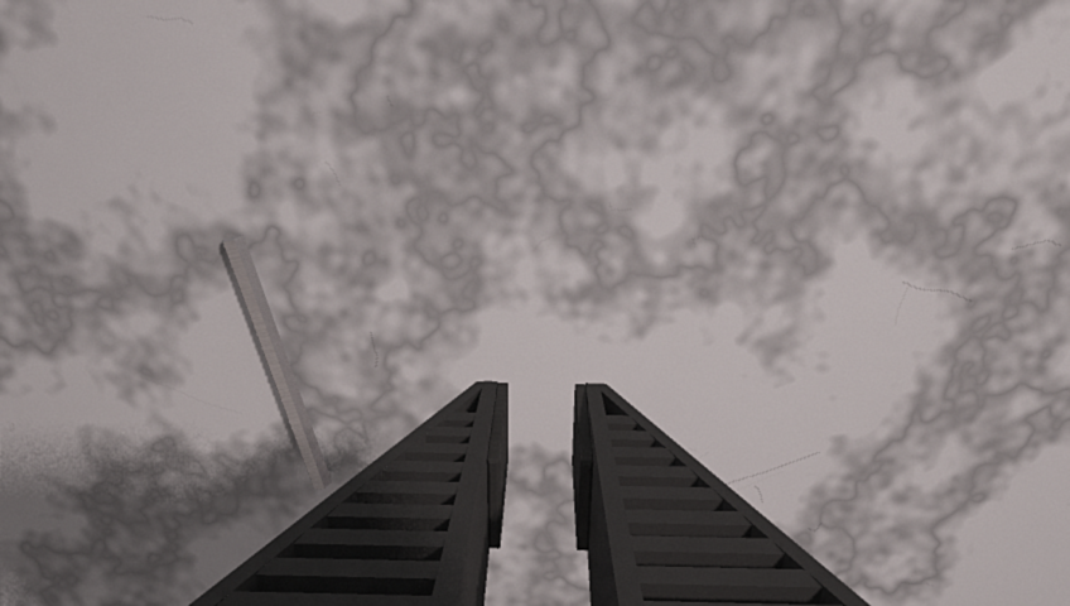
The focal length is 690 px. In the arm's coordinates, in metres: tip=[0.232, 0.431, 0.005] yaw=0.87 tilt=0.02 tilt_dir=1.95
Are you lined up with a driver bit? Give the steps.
Driver bit: pixel (276, 359)
Where the gripper would land: (540, 255)
Gap right in the image ~ -0.072 m
Gap up in the image ~ -0.029 m
Image right, in the arm's axes = (cos(yaw), sin(yaw)) = (cos(0.87), sin(0.87)) = (0.645, 0.764)
Image up, in the arm's axes = (-sin(yaw), cos(yaw)) = (-0.764, 0.645)
Move = gap right * image right + gap up * image up = -0.072 * (0.645, 0.764) + (-0.029) * (-0.764, 0.645) = (-0.024, -0.074) m
New position = tip + move = (0.232, 0.431) + (-0.024, -0.074) = (0.208, 0.357) m
Length of the move = sqrt((-0.024)**2 + (-0.074)**2) = 0.078 m
Lined up (within 0.02 m)? 0.078 >= 0.02, so no
